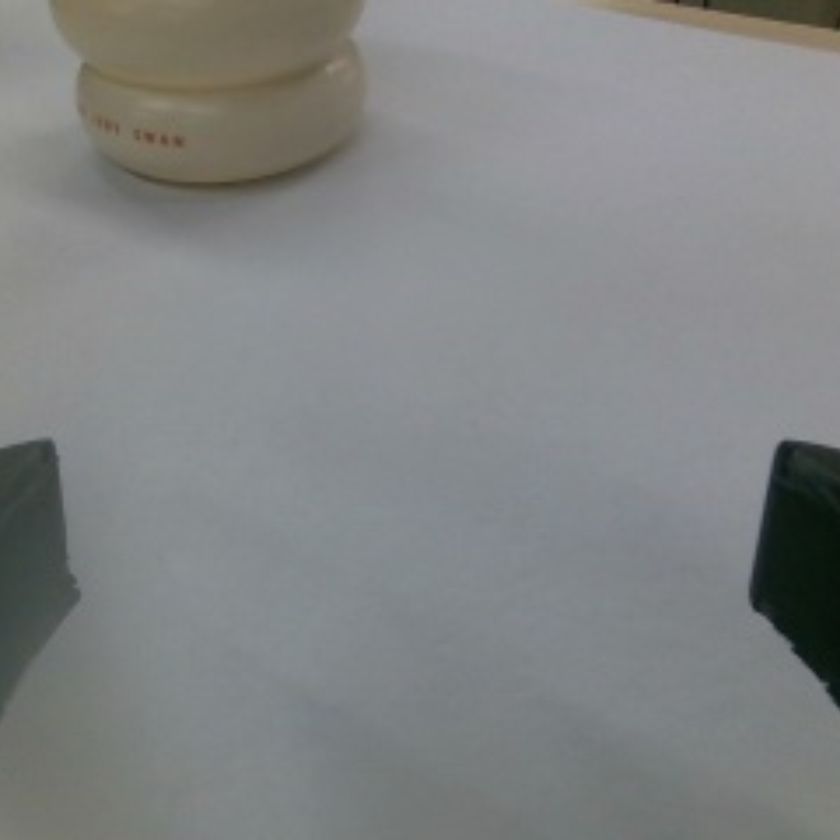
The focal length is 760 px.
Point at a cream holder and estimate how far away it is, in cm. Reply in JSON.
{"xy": [218, 78], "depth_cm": 22.6}
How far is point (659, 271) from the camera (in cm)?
21.2
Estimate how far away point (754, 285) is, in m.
0.206
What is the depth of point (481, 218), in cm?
23.5
